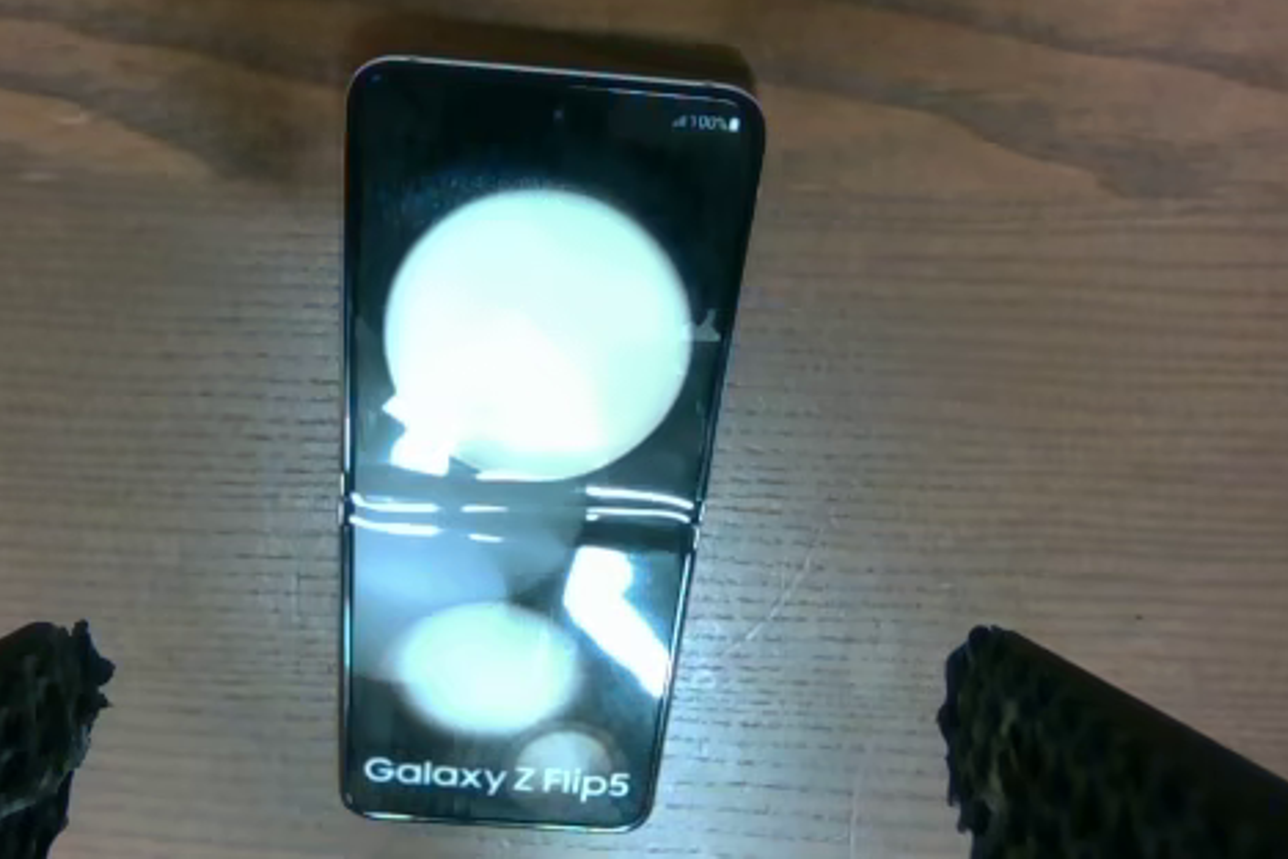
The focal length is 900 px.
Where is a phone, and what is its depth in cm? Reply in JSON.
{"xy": [554, 185], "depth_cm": 15.2}
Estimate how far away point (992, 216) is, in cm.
16.1
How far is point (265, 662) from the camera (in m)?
0.19
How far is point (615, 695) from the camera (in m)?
0.19
